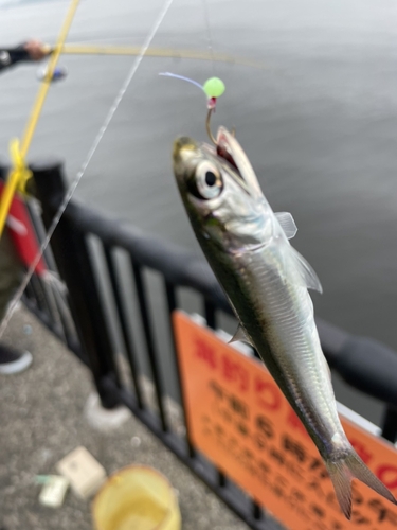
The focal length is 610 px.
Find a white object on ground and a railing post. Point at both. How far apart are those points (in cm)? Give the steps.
White object on ground: pixel (82, 472), depth ≈ 218.6 cm
Railing post: pixel (77, 281), depth ≈ 210.0 cm
Offset in the image plane ≈ 68.0 cm
Depth offset = 218.6 − 210.0 = 8.6 cm
Distance = √(offset in the image plane² + depth offset²) = √(68.0² + 8.6²) = 68.5 cm
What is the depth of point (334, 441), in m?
0.626
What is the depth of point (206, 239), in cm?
58.6
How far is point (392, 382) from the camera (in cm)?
109.4
